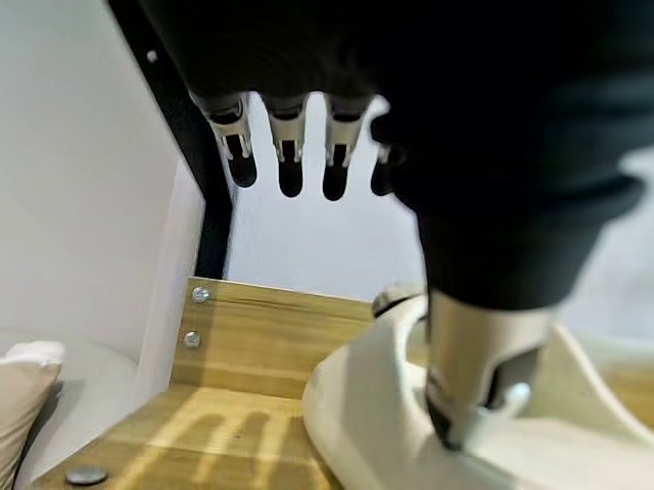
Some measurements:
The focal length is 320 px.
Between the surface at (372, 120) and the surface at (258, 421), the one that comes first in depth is the surface at (372, 120).
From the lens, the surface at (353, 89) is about 7.0 cm away.
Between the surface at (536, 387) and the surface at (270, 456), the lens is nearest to the surface at (270, 456).
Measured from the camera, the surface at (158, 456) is 8.9 cm away.
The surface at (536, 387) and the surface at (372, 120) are 14.4 cm apart.
